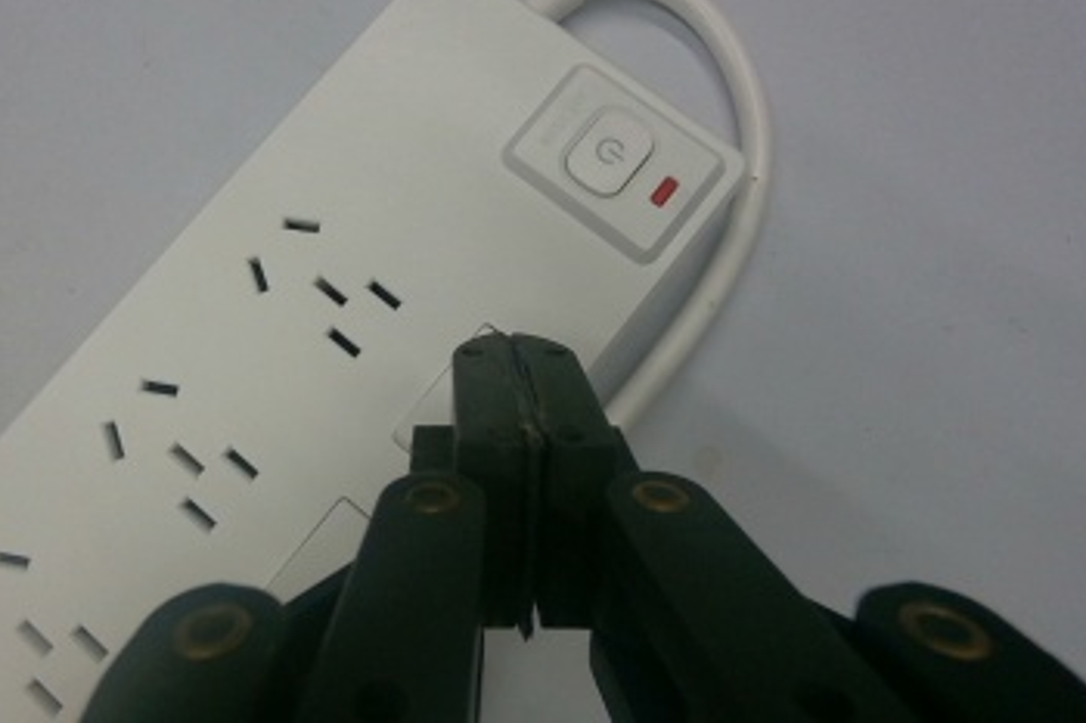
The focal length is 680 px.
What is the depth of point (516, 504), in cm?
7.8
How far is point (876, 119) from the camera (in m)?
0.164
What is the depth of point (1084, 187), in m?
0.158
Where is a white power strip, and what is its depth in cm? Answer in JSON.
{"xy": [479, 187], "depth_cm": 14.1}
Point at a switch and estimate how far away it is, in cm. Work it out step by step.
Pixel: (612, 147)
Edges: (586, 184), (634, 119)
Apparent size = √((634 - 586)² + (184 - 119)²) = 81 px
Real size ≈ 1.7 cm
Depth = focal length × real size / apparent size = 680 × 1.7 / 81 = 14.3 cm
